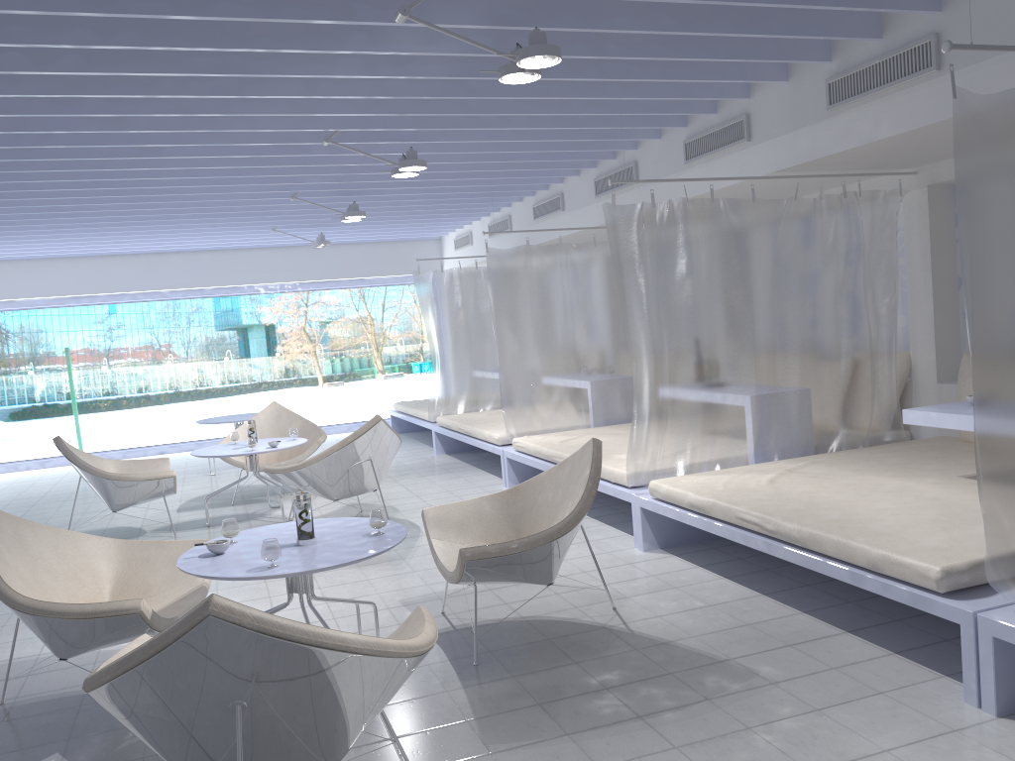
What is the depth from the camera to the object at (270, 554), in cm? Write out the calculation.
Opposite edges: (271, 537), (271, 567)
Physical span parallel to the image plane ≈ 10.0 cm
Span in the image = 567 - 537 = 30 px
Focal length ≈ 880 px
Distance = focal length · physical span / span in the image = 880 · 10.0 / 30 = 293.3 cm
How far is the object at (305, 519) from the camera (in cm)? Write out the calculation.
Opposite edges: (301, 491), (306, 540)
Physical span parallel to the image plane ≈ 18.1 cm
Span in the image = √((306 - 301)² + (540 - 491)²) = 49 px
Distance = focal length · physical span / span in the image = 880 · 18.1 / 49 = 325.1 cm
